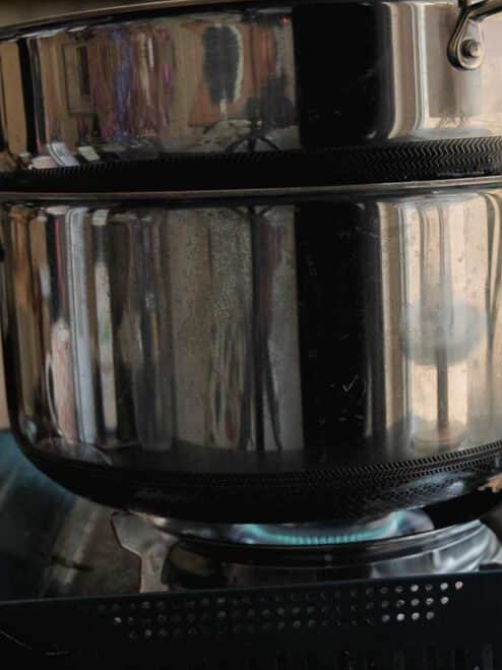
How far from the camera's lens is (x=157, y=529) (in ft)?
2.36

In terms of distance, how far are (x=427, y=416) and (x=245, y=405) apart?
9 centimetres

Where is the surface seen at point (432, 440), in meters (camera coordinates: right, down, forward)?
(0.09, 0.05, 0.59)

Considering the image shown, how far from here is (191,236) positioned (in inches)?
22.4

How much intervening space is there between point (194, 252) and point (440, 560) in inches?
8.9

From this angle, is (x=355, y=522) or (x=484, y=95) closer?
(x=484, y=95)

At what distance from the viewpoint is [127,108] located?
1.86 ft

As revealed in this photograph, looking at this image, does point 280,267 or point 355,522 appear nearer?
point 280,267

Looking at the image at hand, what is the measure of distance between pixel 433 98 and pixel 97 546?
1.11 ft

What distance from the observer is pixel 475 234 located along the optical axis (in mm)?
585

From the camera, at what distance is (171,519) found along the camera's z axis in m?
0.66

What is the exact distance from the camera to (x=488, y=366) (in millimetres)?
602

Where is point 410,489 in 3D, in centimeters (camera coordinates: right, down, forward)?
(8, 8, 60)

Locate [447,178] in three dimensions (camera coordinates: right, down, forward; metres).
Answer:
(0.09, -0.07, 0.58)

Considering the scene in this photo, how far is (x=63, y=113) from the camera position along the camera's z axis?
0.58m

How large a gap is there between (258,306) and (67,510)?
284mm

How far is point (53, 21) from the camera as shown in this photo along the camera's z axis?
574 mm

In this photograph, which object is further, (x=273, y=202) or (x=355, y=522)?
(x=355, y=522)

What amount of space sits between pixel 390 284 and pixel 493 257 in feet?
0.20

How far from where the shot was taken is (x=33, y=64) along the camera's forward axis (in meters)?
0.59

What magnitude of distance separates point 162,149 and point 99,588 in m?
0.25
